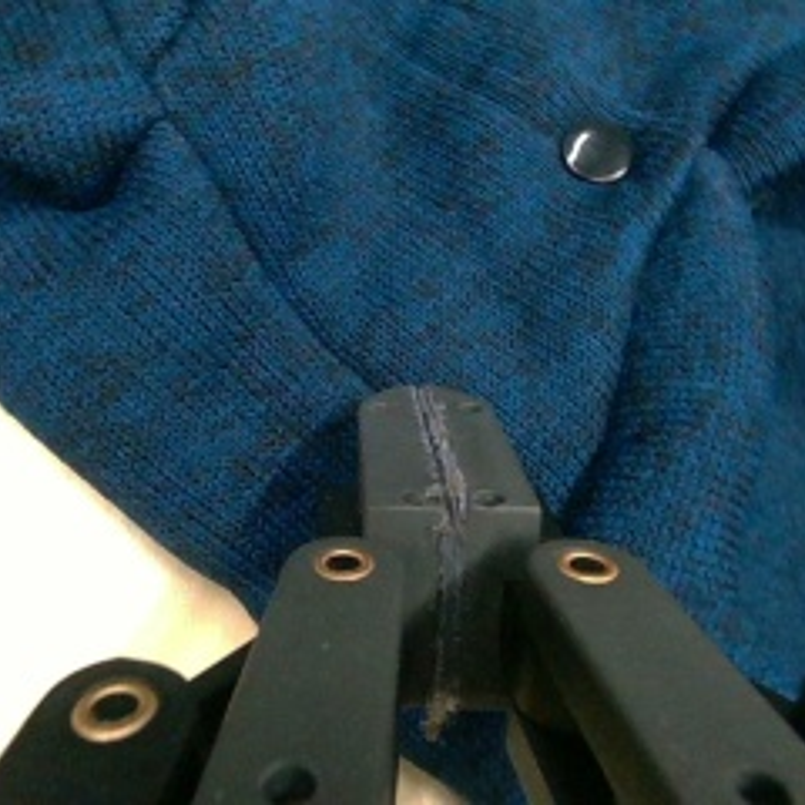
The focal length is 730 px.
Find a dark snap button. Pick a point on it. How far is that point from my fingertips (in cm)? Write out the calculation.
Where the fingertips would meet: pixel (417, 451), depth ≈ 11.4 cm
Dark snap button: pixel (598, 159), depth ≈ 15.5 cm
Ahead = object depth - fingertip depth = 15.5 - 11.4 = 4.1 cm
Right of the fingertips ≈ 4.2 cm
Down from the fingertips ≈ -5.9 cm
Distance = sqrt(ahead^2 + right^2 + down^2) = sqrt(4.1^2 + 4.2^2 + (-5.9)^2) = 8.3 cm
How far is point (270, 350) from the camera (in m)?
0.127
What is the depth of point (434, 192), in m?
0.151
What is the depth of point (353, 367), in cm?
11.8
